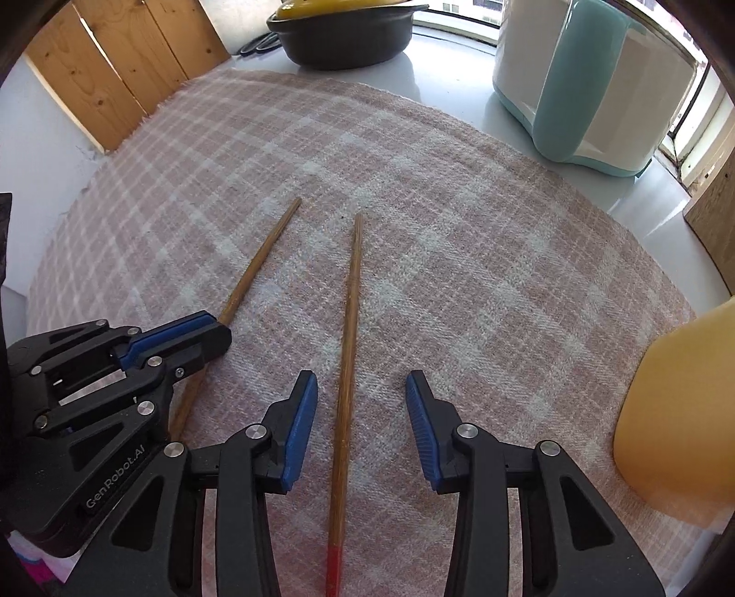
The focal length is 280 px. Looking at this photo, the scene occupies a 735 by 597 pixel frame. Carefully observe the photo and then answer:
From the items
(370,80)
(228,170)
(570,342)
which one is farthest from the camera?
(370,80)

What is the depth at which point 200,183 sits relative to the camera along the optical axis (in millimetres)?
188

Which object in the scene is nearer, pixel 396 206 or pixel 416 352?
pixel 416 352

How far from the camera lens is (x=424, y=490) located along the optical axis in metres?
0.108

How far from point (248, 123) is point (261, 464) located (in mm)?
264

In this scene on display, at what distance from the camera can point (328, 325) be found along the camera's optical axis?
0.138 m

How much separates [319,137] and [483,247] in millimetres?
141

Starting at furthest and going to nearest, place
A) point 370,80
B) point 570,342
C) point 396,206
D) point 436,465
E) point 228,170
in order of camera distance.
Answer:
1. point 370,80
2. point 228,170
3. point 396,206
4. point 570,342
5. point 436,465

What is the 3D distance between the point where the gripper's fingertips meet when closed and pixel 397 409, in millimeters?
20

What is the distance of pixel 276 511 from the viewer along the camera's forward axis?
111mm

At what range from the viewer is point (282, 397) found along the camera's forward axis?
0.130 meters

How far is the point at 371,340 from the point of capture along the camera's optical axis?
13.3 centimetres

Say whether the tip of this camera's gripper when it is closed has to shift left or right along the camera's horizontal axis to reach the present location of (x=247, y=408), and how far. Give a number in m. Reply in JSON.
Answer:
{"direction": "left", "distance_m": 0.060}

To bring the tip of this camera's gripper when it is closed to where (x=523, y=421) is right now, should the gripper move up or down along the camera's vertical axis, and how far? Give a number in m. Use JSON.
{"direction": "down", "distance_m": 0.019}

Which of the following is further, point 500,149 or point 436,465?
point 500,149

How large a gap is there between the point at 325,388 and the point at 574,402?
129 millimetres

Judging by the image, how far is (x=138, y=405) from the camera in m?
0.072

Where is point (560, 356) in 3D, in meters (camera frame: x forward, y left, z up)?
(0.117, -0.102, -0.026)

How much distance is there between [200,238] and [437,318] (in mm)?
160

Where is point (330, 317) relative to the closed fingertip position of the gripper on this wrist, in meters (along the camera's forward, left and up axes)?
(0.010, 0.016, 0.031)

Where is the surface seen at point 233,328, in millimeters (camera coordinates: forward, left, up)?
(145, 71, -13)

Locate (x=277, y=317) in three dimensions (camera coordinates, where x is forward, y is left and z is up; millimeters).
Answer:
(143, 44, -6)

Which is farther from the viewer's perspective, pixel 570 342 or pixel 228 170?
pixel 228 170

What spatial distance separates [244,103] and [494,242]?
276mm

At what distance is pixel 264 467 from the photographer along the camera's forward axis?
0.221 ft

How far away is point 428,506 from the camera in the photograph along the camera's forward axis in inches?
4.15

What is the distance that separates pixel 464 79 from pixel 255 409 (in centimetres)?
32.8
